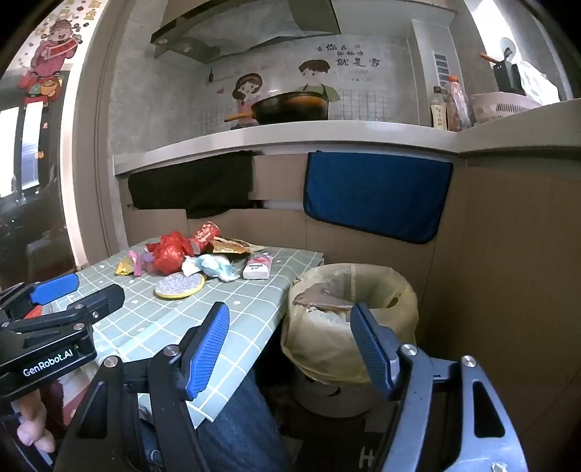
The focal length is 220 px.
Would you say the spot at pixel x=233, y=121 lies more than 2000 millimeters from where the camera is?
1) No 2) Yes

1)

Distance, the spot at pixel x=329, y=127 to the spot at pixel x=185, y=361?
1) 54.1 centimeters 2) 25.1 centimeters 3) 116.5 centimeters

1)

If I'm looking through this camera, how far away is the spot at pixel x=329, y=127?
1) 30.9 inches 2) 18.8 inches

2)

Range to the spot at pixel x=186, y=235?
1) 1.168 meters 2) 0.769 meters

2)

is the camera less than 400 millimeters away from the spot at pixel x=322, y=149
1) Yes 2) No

2)

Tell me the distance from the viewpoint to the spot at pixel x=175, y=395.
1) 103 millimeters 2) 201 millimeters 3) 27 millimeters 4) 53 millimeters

4)

